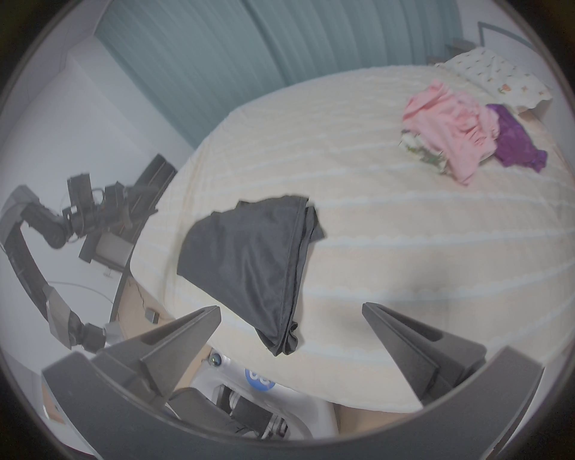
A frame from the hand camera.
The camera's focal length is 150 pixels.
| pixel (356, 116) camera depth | 371 mm |
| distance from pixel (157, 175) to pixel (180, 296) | 2200 mm |
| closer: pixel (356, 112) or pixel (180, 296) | Pixel (180, 296) |
